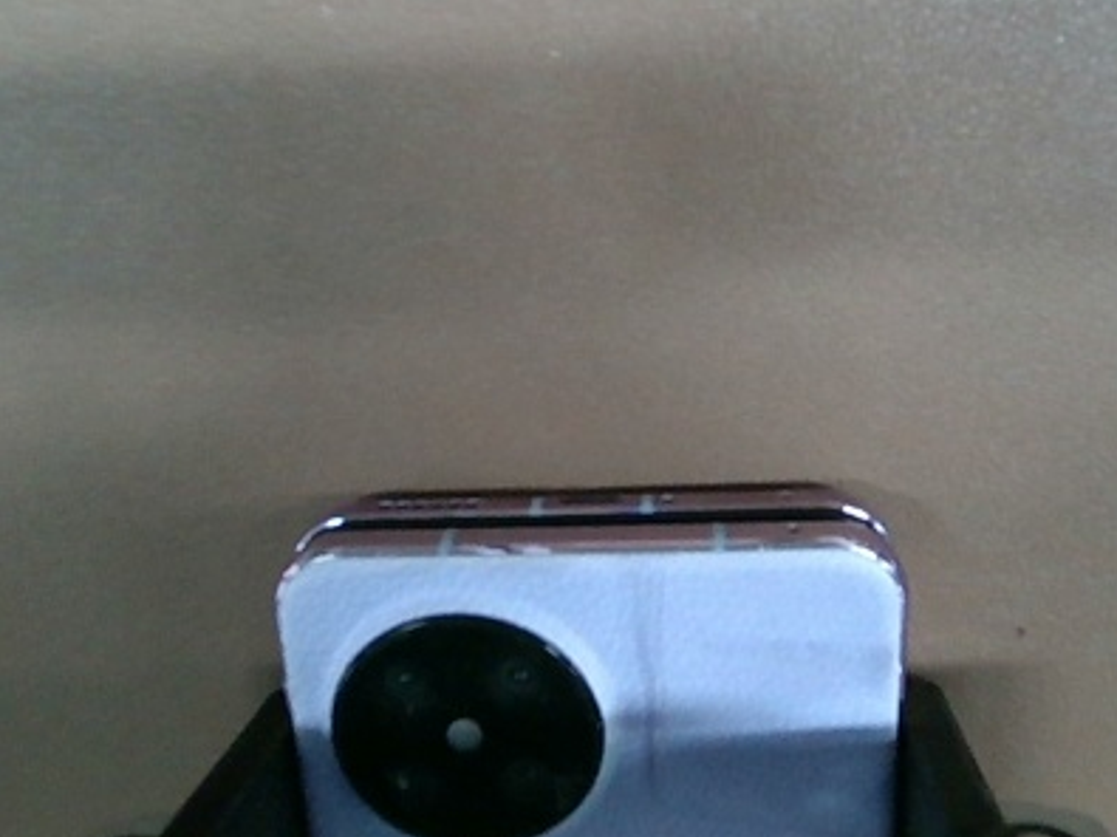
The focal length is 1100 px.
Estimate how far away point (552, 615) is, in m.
0.123
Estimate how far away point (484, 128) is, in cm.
12.5
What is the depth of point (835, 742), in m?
0.127
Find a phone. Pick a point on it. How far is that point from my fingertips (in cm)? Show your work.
Where the fingertips would meet: pixel (607, 716), depth ~ 16.4 cm
Phone: pixel (600, 716), depth ~ 12.6 cm
Forward = object depth - fingertip depth = 12.6 - 16.4 = -3.8 cm
Right of the fingertips ~ 0.2 cm
Down from the fingertips ~ -1.4 cm
Distance = sqrt(forward**2 + right**2 + down**2) = sqrt((-3.8)**2 + 0.2**2 + (-1.4)**2) = 4.1 cm
